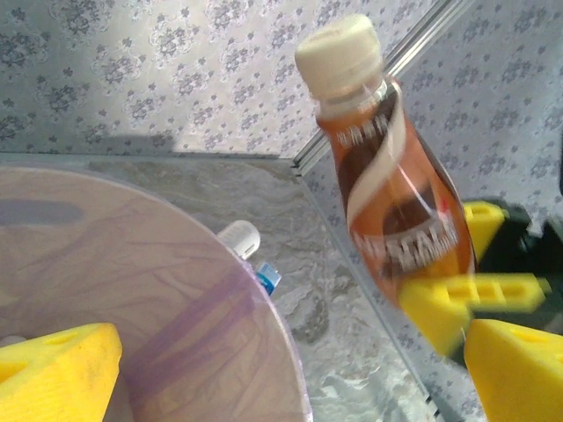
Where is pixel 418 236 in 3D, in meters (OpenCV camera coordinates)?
(0.062, 0.011, 0.160)

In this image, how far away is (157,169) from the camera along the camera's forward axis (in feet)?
2.104

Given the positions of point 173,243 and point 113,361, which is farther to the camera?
point 173,243

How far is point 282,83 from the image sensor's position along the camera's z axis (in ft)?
2.230

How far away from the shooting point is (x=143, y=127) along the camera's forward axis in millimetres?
600

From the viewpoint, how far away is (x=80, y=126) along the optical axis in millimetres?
535

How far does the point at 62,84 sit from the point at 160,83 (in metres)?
0.133

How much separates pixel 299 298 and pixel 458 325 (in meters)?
0.522

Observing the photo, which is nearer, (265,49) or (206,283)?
(206,283)

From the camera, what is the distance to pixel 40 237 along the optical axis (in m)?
0.231

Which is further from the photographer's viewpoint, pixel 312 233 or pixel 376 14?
pixel 312 233

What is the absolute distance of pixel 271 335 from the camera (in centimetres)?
23.2

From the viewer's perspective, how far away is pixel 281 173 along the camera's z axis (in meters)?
0.866

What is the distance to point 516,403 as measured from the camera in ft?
0.240

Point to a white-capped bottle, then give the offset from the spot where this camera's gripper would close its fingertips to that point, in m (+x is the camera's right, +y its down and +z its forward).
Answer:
(239, 239), offset (-0.077, 0.011, 0.477)

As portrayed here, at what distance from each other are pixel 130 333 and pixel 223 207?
0.379 metres

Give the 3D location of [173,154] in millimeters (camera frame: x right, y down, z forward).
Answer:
(-228, -117, 701)

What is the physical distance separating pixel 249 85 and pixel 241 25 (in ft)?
0.425
